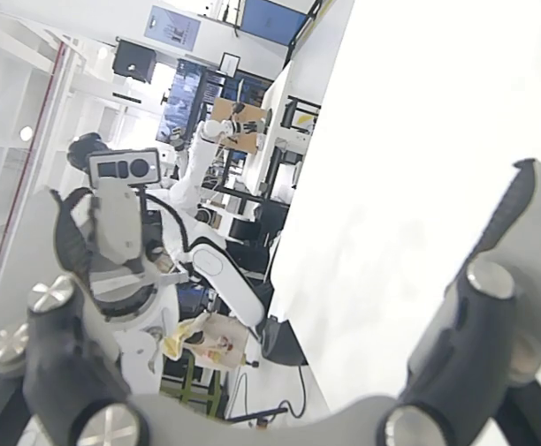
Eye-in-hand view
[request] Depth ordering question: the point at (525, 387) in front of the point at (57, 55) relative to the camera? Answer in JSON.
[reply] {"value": true}
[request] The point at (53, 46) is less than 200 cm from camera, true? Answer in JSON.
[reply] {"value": false}
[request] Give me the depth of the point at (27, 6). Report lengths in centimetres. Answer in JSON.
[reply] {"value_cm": 314}
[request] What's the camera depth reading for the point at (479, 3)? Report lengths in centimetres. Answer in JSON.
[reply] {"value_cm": 27}
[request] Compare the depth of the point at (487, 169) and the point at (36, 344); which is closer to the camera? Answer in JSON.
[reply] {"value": "point at (36, 344)"}
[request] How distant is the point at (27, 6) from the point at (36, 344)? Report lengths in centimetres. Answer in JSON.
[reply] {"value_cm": 406}
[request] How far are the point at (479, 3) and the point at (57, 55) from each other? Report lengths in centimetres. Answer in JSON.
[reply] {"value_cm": 513}
